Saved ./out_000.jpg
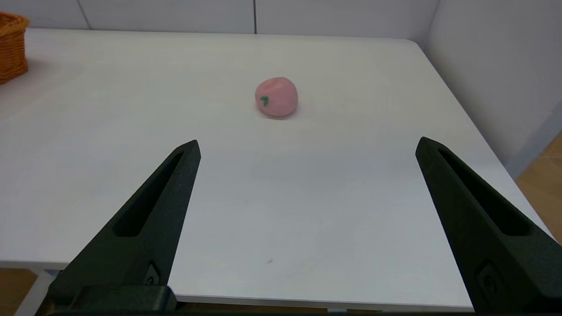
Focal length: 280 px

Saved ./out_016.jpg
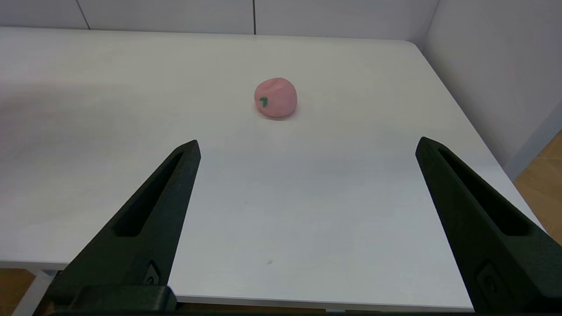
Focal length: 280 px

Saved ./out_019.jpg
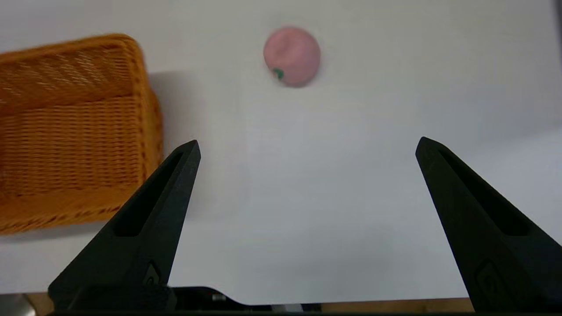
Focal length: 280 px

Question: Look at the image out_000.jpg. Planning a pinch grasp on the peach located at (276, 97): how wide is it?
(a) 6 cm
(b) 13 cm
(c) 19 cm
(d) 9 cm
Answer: (a)

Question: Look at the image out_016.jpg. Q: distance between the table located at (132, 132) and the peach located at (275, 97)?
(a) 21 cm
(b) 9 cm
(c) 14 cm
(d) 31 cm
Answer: (a)

